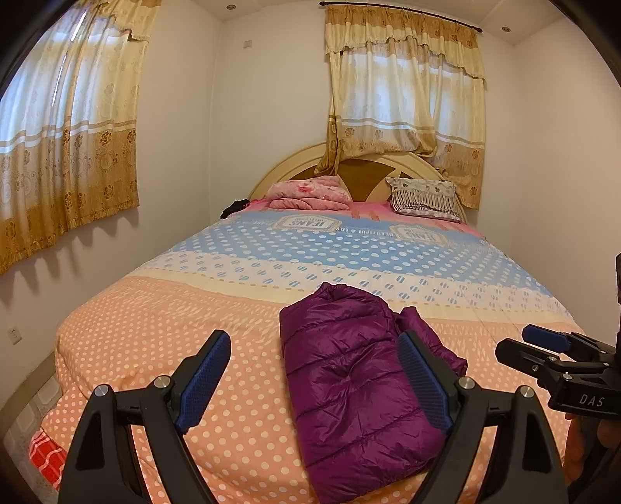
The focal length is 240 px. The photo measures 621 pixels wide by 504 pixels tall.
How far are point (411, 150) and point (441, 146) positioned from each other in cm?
30.5

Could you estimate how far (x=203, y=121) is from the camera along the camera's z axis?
180.6 cm

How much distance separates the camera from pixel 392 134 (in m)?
1.63

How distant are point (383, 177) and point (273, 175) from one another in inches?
37.72

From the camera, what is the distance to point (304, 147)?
1.86 m

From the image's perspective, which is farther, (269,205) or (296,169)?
(296,169)

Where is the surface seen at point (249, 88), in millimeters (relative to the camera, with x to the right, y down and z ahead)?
(-593, -1684, 1725)

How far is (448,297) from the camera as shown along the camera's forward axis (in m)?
0.59

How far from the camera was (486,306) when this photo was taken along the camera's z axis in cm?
54.5

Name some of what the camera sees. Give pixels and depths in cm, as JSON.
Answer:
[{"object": "bedspread", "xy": [163, 326], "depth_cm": 42.2}, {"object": "headboard", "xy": [295, 163], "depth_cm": 192.5}]

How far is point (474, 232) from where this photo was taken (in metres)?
1.32

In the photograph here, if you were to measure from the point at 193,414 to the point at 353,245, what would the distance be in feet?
2.94

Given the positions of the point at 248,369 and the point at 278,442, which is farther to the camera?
the point at 248,369

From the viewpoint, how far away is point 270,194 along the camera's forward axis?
5.111 feet

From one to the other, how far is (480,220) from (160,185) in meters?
2.77

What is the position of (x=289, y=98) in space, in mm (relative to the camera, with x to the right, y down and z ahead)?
(-200, -1485, 1718)

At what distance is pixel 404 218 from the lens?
1482mm

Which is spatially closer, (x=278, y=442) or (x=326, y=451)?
(x=326, y=451)
